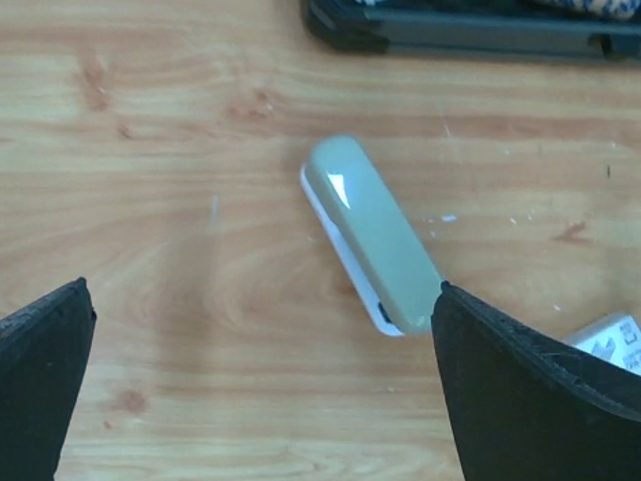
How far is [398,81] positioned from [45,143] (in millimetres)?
200

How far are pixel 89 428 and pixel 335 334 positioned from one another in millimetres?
134

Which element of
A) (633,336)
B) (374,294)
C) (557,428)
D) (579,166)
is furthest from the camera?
(579,166)

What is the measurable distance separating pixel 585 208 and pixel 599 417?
306mm

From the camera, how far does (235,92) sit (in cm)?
32.7

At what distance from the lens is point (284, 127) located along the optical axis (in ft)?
1.083

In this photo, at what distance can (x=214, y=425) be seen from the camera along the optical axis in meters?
0.300

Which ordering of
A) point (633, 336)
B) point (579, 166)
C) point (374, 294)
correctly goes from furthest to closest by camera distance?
point (579, 166)
point (633, 336)
point (374, 294)

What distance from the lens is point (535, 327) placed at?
1.125ft

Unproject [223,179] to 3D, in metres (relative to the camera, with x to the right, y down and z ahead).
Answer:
(-0.054, -0.033, 0.319)

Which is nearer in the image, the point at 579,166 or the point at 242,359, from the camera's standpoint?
the point at 242,359

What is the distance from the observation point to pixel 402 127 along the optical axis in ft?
1.129

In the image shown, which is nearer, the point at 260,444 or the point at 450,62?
the point at 260,444

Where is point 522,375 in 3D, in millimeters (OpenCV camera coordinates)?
(33, 22, 102)

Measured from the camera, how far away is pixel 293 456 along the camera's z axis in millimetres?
306

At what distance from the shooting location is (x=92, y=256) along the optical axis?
299 mm

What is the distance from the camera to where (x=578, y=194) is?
0.360 m

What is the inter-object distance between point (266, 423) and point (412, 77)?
0.210 m

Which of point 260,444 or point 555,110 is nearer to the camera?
point 260,444

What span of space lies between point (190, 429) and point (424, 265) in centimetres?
14.3

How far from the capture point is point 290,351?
313 millimetres

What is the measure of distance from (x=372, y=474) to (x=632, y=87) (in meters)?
0.278

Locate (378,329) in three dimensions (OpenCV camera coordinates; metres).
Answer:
(0.030, 0.047, 0.324)
